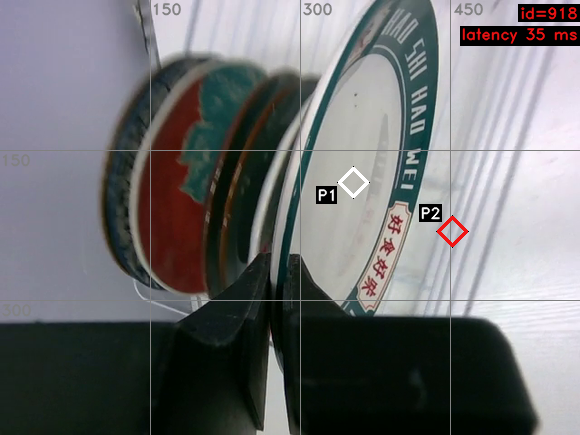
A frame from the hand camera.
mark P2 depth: 38cm
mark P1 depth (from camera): 21cm
